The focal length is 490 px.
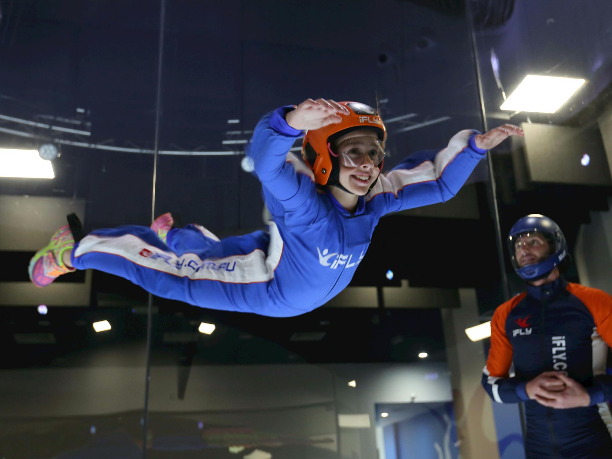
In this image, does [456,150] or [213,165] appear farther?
[213,165]

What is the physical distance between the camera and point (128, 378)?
2898 mm

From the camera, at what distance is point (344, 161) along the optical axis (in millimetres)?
1785

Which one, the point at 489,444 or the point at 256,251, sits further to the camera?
the point at 489,444

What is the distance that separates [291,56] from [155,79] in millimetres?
973

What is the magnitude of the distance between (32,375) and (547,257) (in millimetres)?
2818

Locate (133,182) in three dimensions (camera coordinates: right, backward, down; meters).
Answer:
(-1.13, -3.18, -0.31)

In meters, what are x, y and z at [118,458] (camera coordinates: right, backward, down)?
(-1.05, -2.74, 1.29)

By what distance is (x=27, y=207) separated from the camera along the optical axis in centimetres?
301

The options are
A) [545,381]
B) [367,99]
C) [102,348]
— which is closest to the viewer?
[545,381]

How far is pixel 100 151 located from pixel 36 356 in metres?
1.32

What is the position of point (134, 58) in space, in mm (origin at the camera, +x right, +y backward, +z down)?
(-1188, -3383, -1188)

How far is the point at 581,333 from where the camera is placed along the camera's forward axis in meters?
2.00

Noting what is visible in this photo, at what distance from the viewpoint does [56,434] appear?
274 centimetres

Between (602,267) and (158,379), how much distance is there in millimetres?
2695

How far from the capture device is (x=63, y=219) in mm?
3066

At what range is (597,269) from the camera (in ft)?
9.40

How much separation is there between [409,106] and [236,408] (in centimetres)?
237

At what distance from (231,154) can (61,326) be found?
4.95 ft

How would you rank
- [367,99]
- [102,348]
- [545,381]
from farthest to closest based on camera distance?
[367,99]
[102,348]
[545,381]

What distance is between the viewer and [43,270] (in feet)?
7.94

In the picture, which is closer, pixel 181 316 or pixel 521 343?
pixel 521 343

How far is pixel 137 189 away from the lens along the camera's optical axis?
317 cm
